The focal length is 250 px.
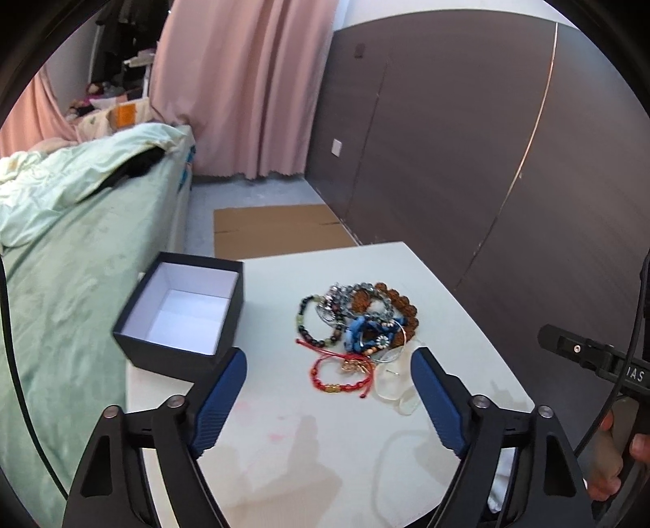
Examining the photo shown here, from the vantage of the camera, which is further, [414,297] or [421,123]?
[421,123]

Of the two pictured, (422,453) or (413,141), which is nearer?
(422,453)

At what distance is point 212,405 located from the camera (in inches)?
2.82

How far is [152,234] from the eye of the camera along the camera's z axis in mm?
374

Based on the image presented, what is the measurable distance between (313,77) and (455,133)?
108.6 cm

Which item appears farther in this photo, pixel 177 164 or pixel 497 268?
pixel 177 164

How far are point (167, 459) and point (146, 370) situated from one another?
19.7cm

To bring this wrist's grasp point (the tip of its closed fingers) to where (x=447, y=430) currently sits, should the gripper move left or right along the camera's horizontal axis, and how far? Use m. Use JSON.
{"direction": "right", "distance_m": 0.041}

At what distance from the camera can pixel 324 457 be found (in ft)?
0.558

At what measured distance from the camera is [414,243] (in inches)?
33.96

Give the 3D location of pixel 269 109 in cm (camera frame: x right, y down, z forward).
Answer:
(-34.4, -102.8, 120.1)

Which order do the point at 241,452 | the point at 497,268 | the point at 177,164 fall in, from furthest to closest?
the point at 177,164 → the point at 497,268 → the point at 241,452

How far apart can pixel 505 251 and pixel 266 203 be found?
1.221 metres

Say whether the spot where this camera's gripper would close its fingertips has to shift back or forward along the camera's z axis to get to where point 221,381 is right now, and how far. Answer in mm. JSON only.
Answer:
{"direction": "back", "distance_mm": 49}

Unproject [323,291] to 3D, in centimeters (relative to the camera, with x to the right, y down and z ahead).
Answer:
(-0.5, 1.2, 31.5)

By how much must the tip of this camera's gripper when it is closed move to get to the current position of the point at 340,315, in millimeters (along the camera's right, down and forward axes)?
(15, 3, 152)

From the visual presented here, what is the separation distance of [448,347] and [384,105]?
39.77 inches

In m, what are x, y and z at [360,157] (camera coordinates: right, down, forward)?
(0.157, -0.592, 1.075)

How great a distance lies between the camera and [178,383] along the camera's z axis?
0.615 ft

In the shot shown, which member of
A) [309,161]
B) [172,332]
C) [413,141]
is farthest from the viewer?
[309,161]

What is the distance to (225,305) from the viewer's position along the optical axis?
265 millimetres

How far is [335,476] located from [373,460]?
0.036m

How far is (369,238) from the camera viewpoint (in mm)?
1120

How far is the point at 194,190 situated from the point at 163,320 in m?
1.467

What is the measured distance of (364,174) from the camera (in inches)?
42.02

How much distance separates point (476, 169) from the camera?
568 millimetres

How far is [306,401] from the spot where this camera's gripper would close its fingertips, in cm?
10.7
